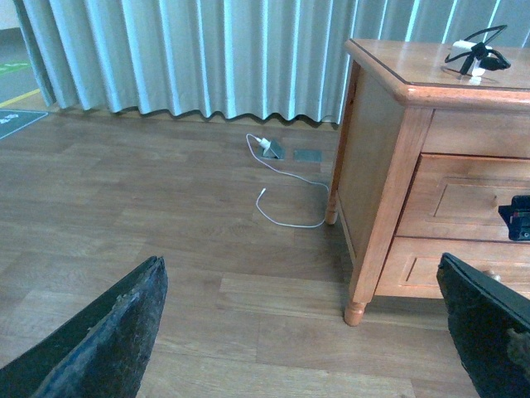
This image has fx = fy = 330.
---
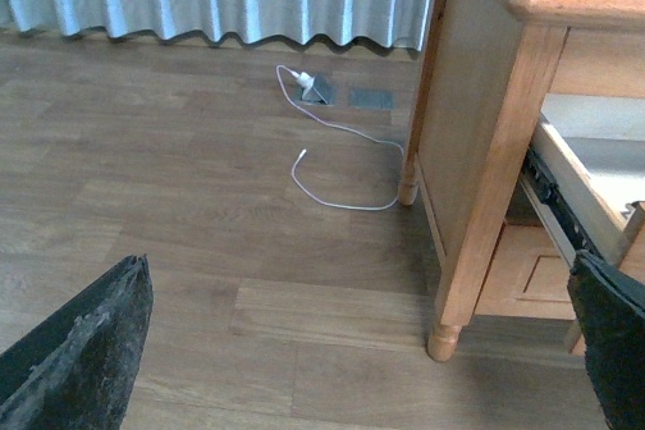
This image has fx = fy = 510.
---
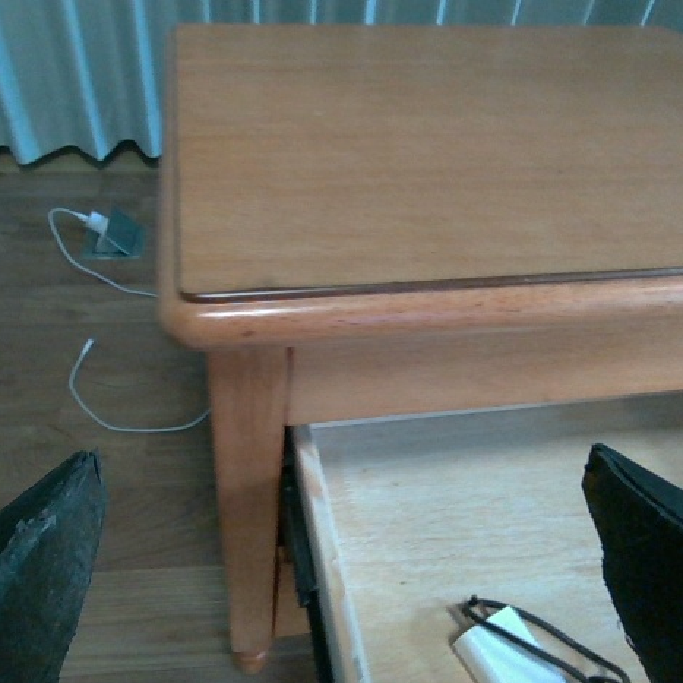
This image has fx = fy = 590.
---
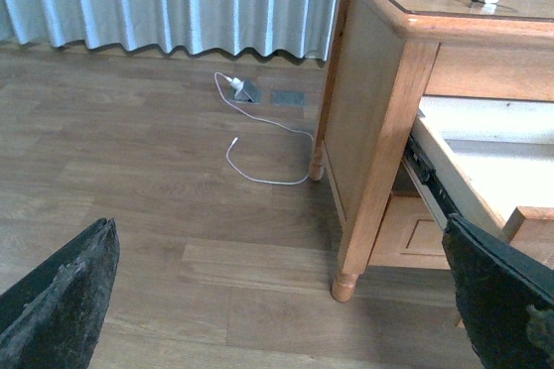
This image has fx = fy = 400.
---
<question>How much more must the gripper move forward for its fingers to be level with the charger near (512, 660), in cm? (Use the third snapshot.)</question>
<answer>11.0 cm forward.</answer>
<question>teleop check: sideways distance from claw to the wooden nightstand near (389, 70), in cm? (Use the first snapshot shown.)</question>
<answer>16.7 cm right, roughly.</answer>
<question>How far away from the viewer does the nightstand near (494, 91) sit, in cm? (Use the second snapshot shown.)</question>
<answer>Roughly 48.4 cm from the viewpoint.</answer>
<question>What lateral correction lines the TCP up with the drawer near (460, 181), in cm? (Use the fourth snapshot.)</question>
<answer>It comes to 21.2 cm right.</answer>
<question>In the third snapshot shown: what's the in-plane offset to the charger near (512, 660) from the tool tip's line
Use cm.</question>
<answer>Move 11.7 cm right and 22.5 cm down.</answer>
